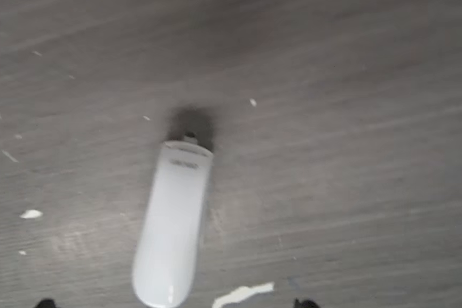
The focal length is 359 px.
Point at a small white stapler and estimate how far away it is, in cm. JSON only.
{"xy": [172, 227], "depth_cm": 14.0}
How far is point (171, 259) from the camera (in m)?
0.139
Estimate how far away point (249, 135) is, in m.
0.159
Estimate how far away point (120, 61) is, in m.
0.159
